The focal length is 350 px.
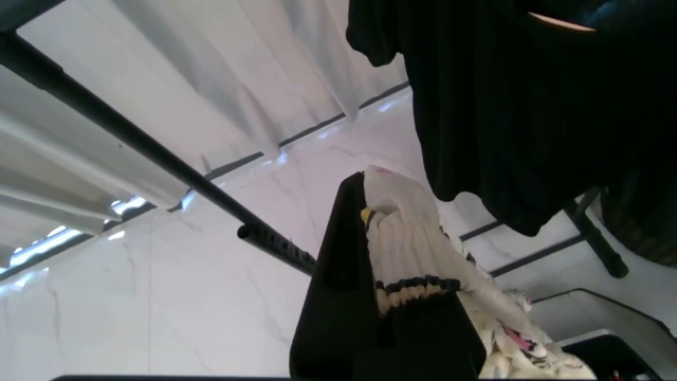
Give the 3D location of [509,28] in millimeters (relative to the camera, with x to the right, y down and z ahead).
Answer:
(169, -163, 333)

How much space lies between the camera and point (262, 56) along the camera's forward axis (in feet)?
4.069

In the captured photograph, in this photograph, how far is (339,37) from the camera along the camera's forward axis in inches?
49.26

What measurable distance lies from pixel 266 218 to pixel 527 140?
1.181 metres

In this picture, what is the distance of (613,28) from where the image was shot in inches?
11.15

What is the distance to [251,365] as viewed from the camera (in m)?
1.210

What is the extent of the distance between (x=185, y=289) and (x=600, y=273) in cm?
149.3

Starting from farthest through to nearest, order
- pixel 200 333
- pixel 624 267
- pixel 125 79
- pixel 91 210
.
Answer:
pixel 91 210
pixel 200 333
pixel 125 79
pixel 624 267

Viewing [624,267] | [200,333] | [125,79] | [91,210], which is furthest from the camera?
[91,210]

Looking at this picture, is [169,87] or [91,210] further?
[91,210]

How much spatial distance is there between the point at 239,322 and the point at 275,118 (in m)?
0.854

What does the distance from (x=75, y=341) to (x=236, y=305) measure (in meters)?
0.826

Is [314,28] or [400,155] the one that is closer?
[314,28]

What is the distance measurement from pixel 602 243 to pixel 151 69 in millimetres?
1507

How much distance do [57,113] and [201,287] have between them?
820 mm

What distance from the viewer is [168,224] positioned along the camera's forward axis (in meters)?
1.627

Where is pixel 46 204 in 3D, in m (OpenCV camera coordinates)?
(-1.265, 0.050, 1.460)

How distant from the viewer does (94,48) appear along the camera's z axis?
3.315ft

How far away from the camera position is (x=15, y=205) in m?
1.387

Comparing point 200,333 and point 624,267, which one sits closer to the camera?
point 624,267

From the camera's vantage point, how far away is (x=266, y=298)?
1306 mm

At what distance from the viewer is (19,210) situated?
55.09 inches

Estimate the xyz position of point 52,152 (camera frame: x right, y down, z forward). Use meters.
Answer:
(-1.014, -0.144, 1.196)
